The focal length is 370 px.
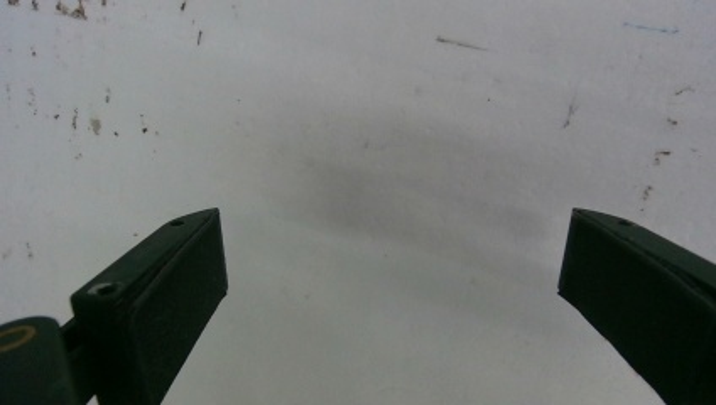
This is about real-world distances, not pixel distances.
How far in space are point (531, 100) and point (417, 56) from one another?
0.121 ft

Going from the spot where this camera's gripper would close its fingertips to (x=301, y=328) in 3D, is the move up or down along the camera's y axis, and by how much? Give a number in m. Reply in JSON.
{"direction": "down", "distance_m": 0.041}

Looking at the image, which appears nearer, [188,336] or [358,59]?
[188,336]

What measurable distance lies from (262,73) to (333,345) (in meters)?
0.101

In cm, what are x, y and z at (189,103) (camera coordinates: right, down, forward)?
(-6.1, -3.6, 13.4)

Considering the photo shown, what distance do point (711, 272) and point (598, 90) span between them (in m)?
0.063

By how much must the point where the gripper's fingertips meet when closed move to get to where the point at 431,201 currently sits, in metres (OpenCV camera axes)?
(0.015, -0.007, 0.008)

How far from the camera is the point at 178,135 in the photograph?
0.450ft

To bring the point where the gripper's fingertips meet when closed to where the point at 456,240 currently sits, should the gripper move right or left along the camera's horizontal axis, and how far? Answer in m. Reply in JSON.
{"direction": "right", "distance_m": 0.024}

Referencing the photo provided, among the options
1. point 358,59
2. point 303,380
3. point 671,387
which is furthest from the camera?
point 303,380

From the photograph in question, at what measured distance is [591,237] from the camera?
7.9 centimetres

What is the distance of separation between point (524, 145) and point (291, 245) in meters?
0.085

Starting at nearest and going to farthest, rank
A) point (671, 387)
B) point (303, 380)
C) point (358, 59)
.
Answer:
point (671, 387)
point (358, 59)
point (303, 380)

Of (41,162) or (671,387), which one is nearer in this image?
(671,387)

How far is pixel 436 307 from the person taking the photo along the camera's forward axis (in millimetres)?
125

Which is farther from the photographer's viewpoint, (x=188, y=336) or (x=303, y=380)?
(x=303, y=380)

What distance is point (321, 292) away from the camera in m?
0.133

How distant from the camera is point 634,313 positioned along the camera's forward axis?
6.9cm

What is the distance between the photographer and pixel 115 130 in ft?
0.468

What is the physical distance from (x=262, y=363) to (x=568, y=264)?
11.4cm

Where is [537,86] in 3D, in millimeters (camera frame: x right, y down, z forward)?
(54, -34, 109)

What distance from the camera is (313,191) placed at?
0.129 meters

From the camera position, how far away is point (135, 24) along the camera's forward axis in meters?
0.135

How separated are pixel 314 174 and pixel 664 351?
0.100 m

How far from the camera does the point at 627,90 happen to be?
0.343ft

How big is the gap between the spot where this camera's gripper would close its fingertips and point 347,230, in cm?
2.0

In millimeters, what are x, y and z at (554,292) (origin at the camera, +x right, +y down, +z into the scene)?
(63, 29, 116)
